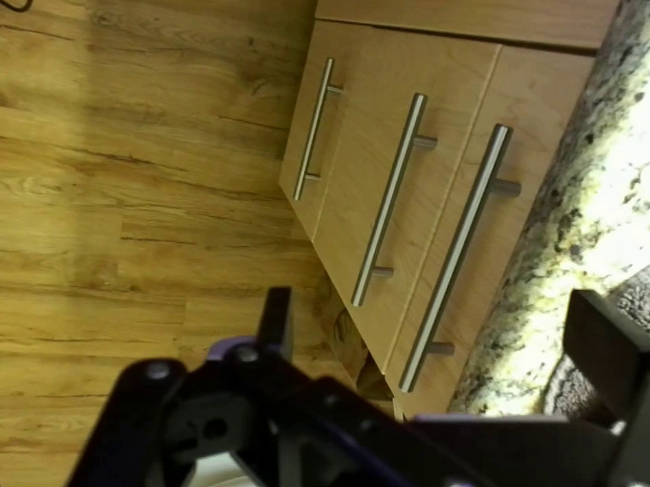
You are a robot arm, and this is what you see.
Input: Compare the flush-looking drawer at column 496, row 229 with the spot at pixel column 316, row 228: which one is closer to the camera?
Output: the flush-looking drawer at column 496, row 229
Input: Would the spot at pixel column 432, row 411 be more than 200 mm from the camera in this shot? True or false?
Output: true
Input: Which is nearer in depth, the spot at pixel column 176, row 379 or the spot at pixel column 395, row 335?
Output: the spot at pixel column 176, row 379
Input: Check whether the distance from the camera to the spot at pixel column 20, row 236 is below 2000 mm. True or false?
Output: true
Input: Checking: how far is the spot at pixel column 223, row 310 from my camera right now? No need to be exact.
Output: 1273 mm
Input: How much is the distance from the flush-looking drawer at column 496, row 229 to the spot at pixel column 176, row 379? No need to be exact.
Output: 291 mm
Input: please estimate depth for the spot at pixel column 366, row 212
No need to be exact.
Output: 586 mm
